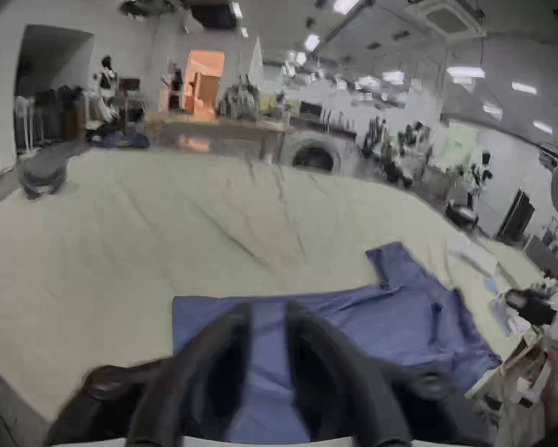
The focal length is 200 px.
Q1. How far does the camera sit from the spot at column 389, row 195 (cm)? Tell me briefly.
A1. The camera is separated from the spot at column 389, row 195 by 104.5 cm.

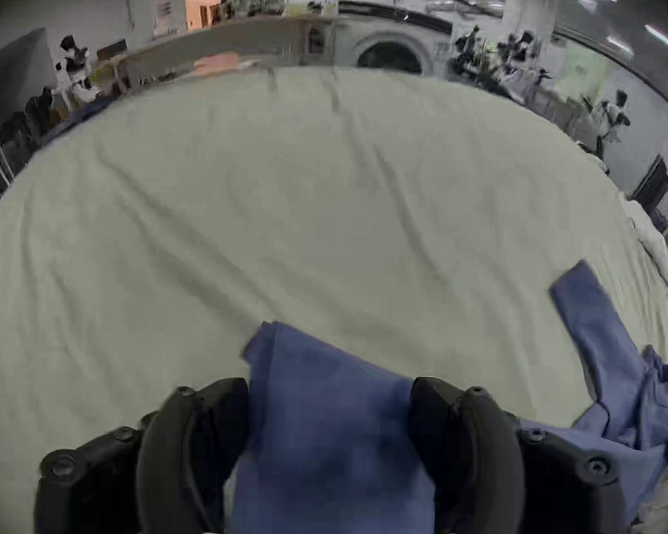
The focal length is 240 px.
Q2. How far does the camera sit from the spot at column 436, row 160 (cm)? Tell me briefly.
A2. The camera is separated from the spot at column 436, row 160 by 23.4 cm.

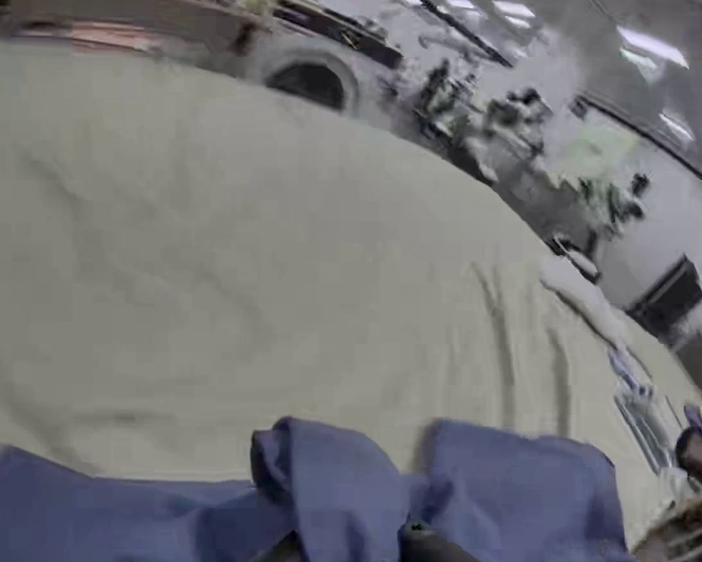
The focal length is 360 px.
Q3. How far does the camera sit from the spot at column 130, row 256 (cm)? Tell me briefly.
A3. The camera is separated from the spot at column 130, row 256 by 23.7 cm.

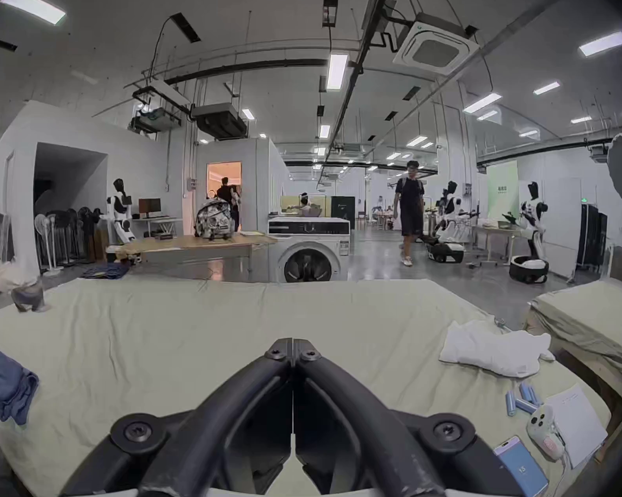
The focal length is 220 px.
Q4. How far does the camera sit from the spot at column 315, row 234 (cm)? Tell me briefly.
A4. The camera is separated from the spot at column 315, row 234 by 157.3 cm.

